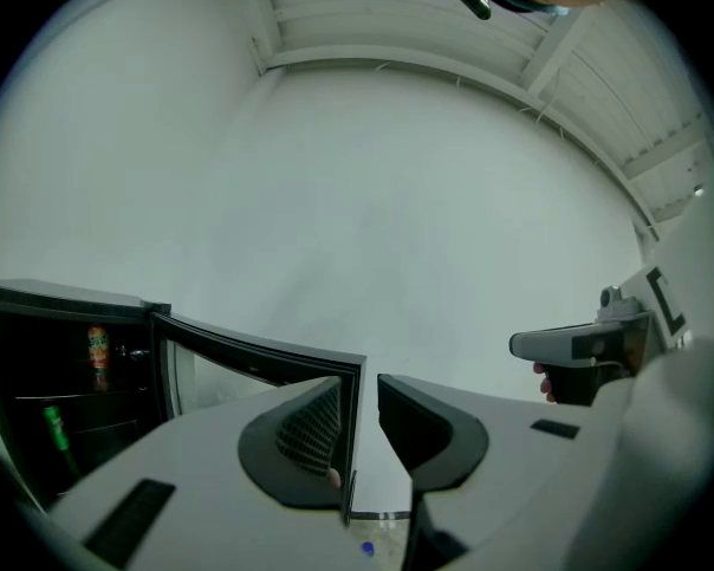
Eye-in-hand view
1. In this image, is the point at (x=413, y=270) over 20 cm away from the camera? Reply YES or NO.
YES
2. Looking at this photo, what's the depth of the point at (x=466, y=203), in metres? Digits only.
0.615
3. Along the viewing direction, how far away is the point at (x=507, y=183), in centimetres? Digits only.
62.0
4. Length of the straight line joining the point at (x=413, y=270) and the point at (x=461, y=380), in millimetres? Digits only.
442
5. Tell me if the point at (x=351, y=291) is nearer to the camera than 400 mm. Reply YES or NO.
NO
